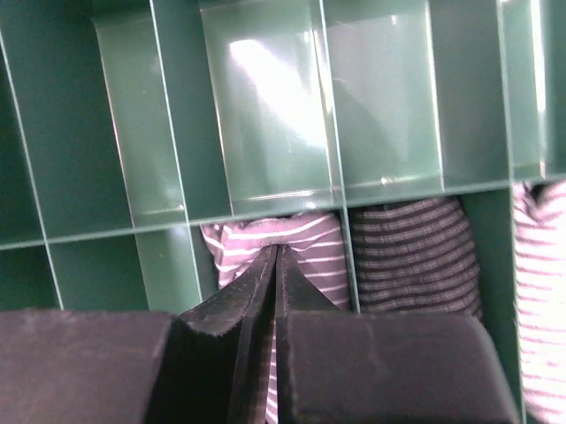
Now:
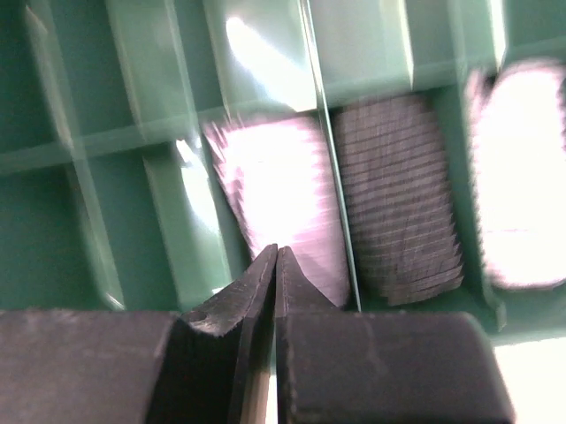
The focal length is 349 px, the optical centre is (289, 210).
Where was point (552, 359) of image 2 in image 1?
out of view
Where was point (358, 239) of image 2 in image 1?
hidden
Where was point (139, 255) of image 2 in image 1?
hidden
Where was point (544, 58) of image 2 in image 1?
out of view
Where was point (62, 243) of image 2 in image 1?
hidden
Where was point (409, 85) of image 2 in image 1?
[443, 191]
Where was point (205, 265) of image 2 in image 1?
hidden
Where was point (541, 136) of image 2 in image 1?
out of view
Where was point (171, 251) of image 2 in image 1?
hidden
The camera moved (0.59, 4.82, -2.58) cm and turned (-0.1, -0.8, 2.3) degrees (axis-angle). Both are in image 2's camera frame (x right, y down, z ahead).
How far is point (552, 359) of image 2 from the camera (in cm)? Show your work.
Match in image 1: out of view, so can't triangulate
Depth by eye ≈ 23.0 cm
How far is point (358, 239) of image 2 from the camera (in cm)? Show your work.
Match in image 1: hidden, so can't triangulate
Depth by eye ≈ 16.7 cm
